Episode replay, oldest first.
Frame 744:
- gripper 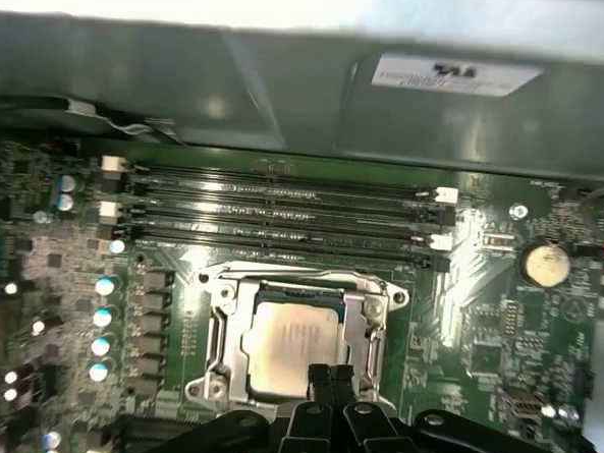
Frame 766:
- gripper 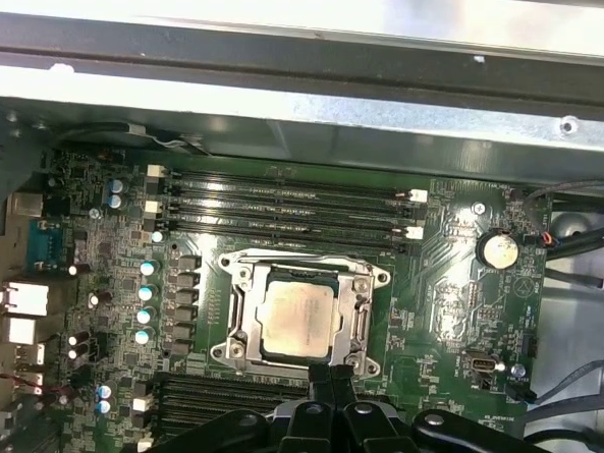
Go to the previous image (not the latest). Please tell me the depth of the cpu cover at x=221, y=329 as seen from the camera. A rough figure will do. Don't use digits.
One hundred ninety-one millimetres
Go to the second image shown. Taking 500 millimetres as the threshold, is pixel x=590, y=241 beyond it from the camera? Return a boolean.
False
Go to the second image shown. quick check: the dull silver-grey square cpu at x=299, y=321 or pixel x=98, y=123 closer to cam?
Pixel x=98, y=123
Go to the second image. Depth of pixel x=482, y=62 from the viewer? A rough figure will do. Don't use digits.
Eighty-eight millimetres
